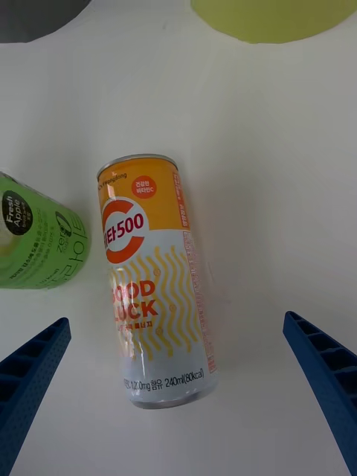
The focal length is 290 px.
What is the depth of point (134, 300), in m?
0.149
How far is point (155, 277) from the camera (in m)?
0.149
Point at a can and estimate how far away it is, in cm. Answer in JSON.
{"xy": [163, 332], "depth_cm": 14.4}
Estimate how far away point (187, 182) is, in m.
0.212
